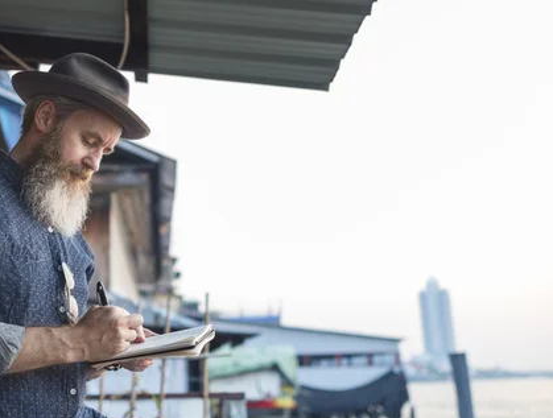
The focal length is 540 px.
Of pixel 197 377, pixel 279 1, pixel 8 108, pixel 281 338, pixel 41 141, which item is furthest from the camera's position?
pixel 281 338

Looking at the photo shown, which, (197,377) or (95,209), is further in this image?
(197,377)

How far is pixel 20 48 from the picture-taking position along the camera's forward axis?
3.42 m

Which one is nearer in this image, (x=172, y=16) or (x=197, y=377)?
(x=172, y=16)

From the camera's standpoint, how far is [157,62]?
11.6ft

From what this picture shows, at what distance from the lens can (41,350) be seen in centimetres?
141

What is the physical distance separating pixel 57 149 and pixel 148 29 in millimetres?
1673

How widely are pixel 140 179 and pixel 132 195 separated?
1.19m

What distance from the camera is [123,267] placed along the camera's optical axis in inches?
540

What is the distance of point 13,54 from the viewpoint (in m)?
3.42

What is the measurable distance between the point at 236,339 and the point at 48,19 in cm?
1706

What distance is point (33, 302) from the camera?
157cm

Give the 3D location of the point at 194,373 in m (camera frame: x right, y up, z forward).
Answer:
(-2.29, -4.62, 14.89)

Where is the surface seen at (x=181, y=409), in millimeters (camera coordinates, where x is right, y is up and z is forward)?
(-2189, -4623, 12196)

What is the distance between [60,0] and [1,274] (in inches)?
81.5

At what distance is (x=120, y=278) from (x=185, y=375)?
327cm

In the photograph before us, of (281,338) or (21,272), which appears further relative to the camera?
(281,338)

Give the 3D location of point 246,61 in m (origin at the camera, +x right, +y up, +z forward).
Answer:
(-0.19, 0.93, 3.48)

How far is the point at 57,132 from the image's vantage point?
1820mm

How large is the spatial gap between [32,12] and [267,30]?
137 cm

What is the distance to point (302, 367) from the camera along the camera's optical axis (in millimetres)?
38974

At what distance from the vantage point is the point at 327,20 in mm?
3015

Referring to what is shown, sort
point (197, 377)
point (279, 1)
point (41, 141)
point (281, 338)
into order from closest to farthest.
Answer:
1. point (41, 141)
2. point (279, 1)
3. point (197, 377)
4. point (281, 338)
